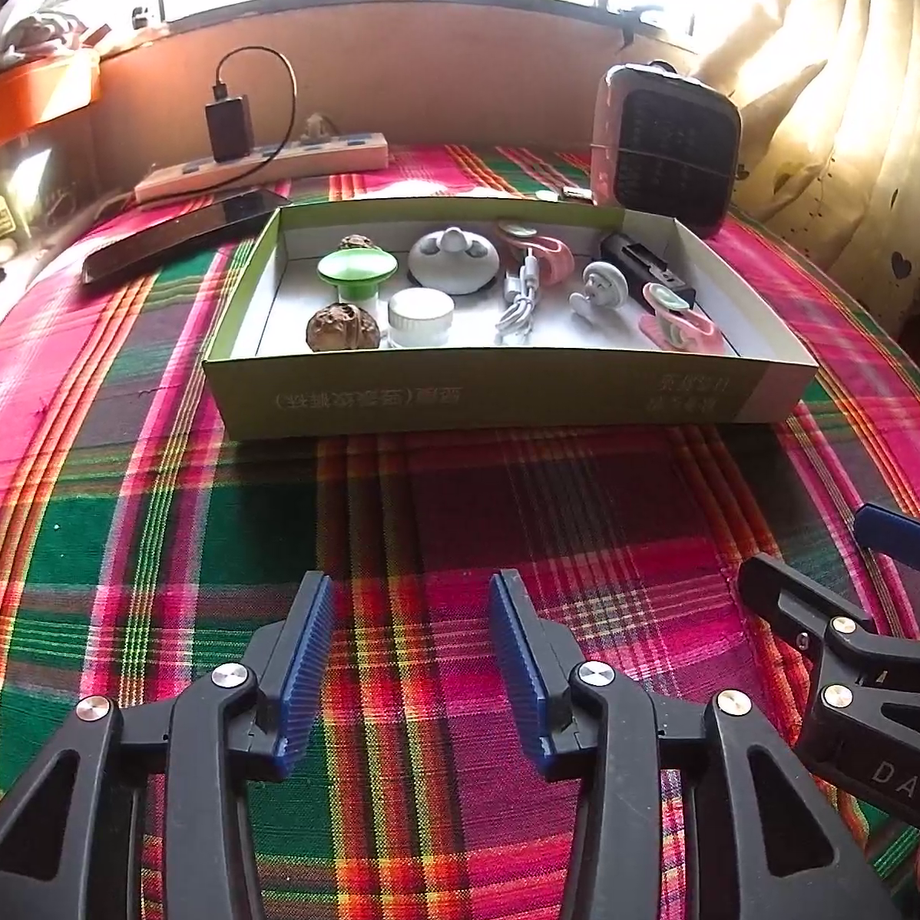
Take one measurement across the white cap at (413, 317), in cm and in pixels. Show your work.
Real size: about 2.5 cm
Edges: (388, 317), (452, 317)
Size in pixels = 452 - 388 = 64 px
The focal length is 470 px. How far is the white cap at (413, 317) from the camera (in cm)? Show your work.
Depth = focal length * real size / size in pixels = 470 * 2.5 / 64 = 18.4 cm
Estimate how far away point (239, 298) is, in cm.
16.7
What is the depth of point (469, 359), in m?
0.14
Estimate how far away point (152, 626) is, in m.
0.12
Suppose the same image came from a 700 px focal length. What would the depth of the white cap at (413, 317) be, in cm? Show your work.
Depth = focal length * real size / size in pixels = 700 * 2.5 / 64 = 27.3 cm
